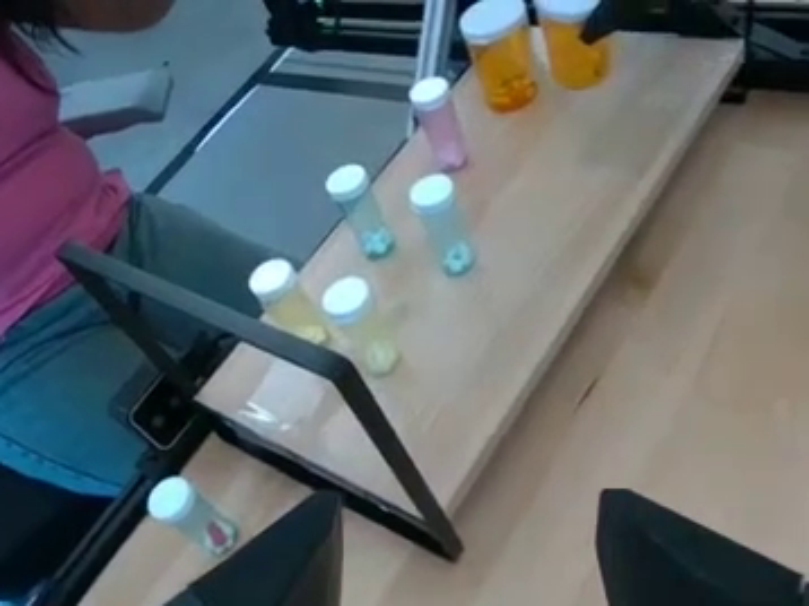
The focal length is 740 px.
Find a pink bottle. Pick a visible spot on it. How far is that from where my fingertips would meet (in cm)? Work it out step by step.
Where the fingertips would meet: at (485, 529), depth: about 10.9 cm
Pink bottle: at (432, 105), depth: about 47.8 cm
Forward = object depth - fingertip depth = 47.8 - 10.9 = 36.9 cm
Right of the fingertips: about 0.2 cm
Down from the fingertips: about -21.4 cm
Distance = sqrt(forward^2 + right^2 + down^2) = sqrt(36.9^2 + 0.2^2 + (-21.4)^2) = 42.7 cm
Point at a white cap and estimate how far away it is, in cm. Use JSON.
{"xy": [349, 301], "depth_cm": 39.3}
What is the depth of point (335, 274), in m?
0.503
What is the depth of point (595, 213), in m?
0.460
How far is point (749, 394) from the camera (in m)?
0.409
